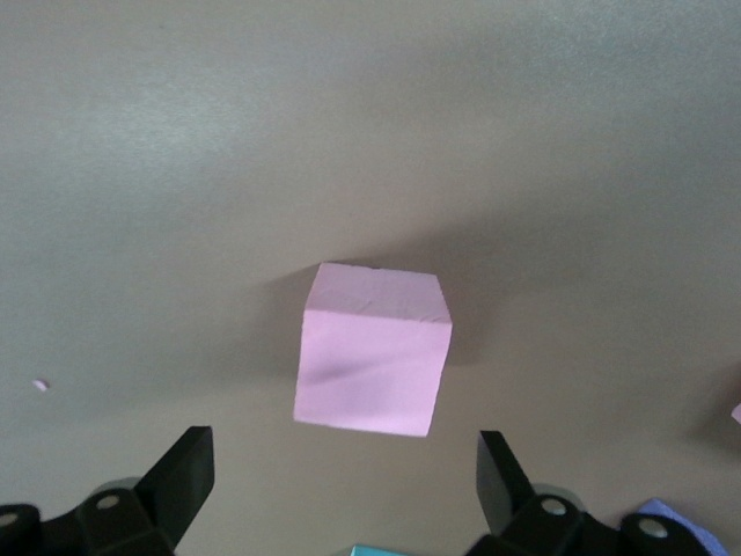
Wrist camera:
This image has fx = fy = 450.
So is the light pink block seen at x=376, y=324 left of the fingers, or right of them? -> right
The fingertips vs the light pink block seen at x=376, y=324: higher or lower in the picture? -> lower
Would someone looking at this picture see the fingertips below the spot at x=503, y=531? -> no
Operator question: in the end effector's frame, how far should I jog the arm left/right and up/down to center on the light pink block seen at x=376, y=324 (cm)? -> right 1.1, then up 4.2
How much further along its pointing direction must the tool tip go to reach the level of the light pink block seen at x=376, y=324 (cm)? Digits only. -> 3.1
